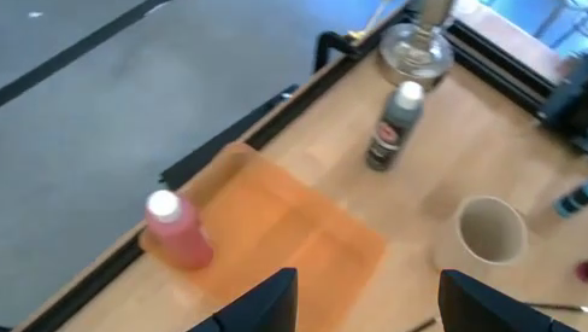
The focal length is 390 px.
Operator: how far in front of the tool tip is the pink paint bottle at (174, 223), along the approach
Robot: 26.9 cm.
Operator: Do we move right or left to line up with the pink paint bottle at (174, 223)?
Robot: Left.
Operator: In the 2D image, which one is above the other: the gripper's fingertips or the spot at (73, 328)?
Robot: The gripper's fingertips.
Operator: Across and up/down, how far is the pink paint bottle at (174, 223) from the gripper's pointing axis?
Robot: Left 16.9 cm, then down 8.4 cm.
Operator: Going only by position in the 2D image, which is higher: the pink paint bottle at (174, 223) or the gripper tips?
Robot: The pink paint bottle at (174, 223).
